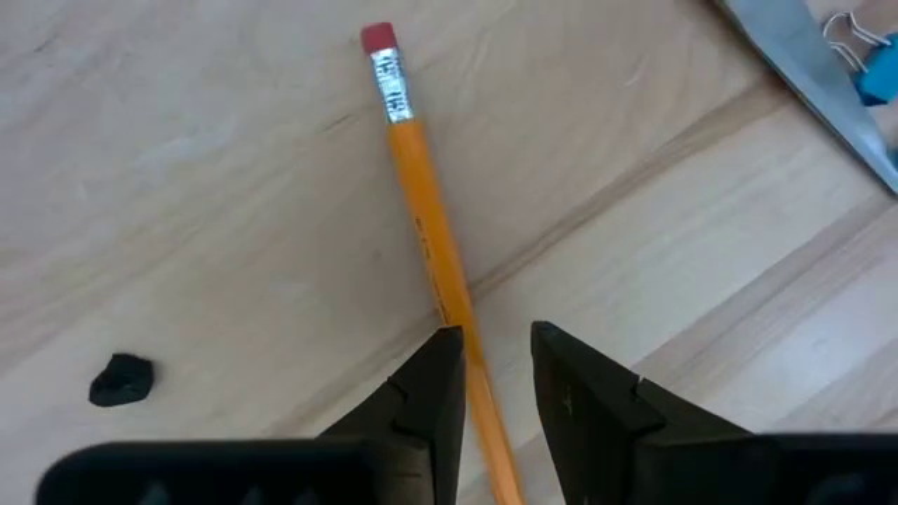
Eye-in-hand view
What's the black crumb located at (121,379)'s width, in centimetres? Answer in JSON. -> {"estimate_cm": 1.3}
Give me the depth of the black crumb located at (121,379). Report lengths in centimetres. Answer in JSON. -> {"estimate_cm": 10.6}
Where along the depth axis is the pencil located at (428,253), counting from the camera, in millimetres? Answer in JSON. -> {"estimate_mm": 106}
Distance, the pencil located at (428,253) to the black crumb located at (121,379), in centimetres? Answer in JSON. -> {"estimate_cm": 7.9}
